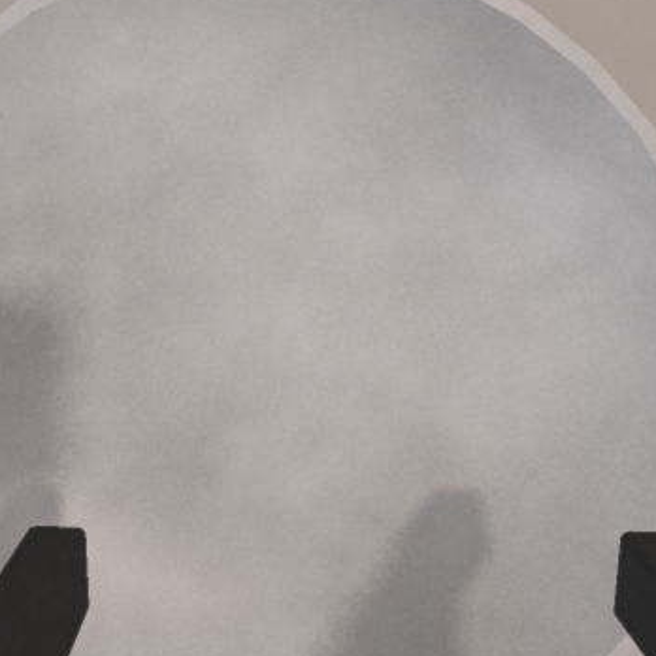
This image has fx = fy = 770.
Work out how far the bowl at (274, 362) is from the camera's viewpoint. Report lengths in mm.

189

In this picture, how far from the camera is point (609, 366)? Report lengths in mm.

177

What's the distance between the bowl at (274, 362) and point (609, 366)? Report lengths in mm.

76

